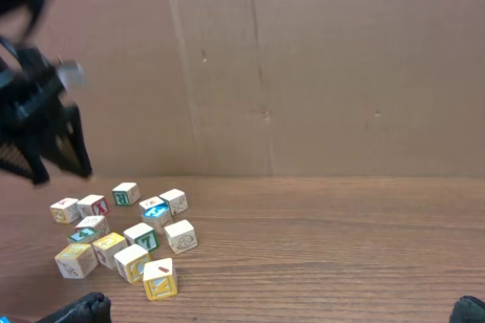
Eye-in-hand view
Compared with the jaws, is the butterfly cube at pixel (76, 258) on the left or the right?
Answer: Left
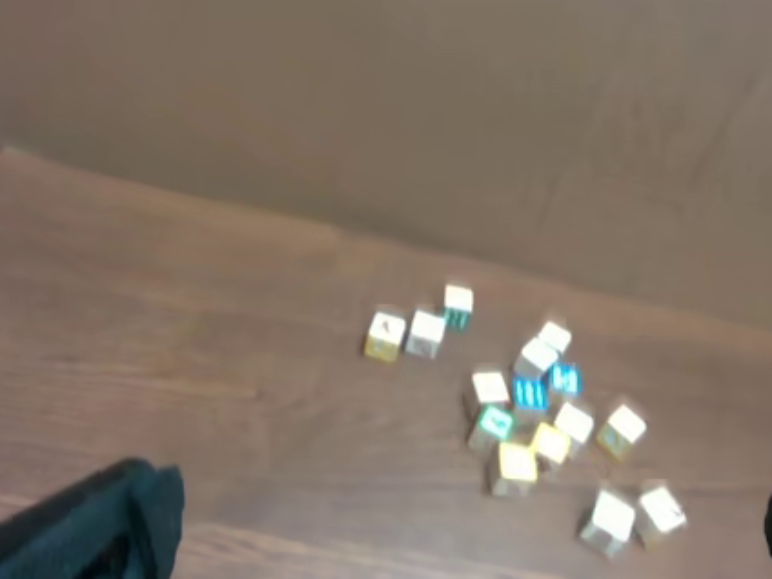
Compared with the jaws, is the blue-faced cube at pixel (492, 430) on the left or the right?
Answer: Right
